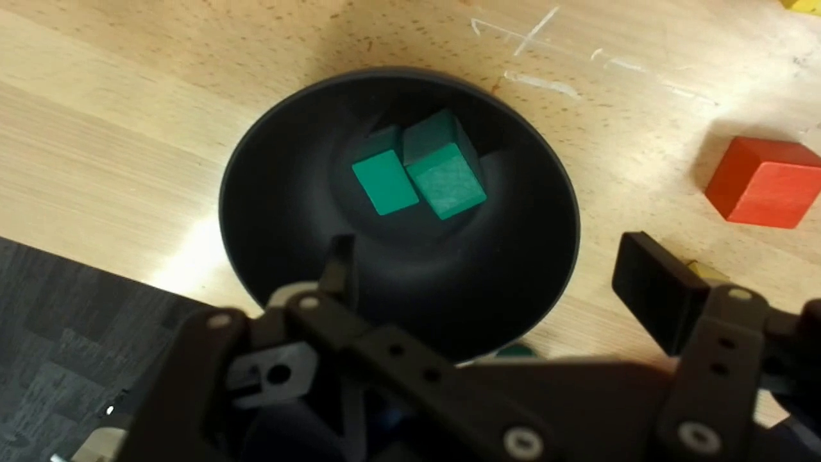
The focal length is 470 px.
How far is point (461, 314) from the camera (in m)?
0.270
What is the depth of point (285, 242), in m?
0.271
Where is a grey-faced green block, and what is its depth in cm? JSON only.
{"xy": [440, 159], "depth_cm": 22.0}
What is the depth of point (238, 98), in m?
0.265
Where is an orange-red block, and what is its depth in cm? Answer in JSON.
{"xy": [762, 191], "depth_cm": 23.4}
